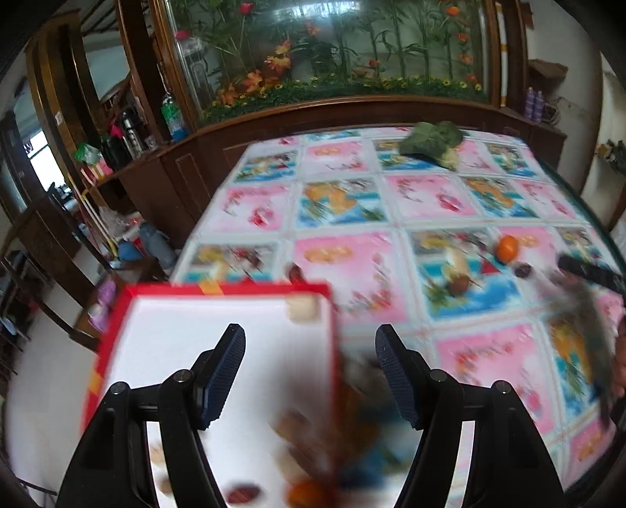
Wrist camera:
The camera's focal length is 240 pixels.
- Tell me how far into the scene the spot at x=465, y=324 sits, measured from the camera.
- It's 196 millimeters away.
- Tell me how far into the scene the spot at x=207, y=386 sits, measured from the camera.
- It's 69 millimeters away.
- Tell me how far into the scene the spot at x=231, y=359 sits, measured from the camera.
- It's 92 millimeters away.
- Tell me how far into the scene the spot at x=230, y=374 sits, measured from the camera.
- It's 88 millimeters away.
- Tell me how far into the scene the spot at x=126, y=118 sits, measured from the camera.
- It's 1043 millimeters away.
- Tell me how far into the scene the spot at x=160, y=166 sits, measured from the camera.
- It's 1106 millimeters away.
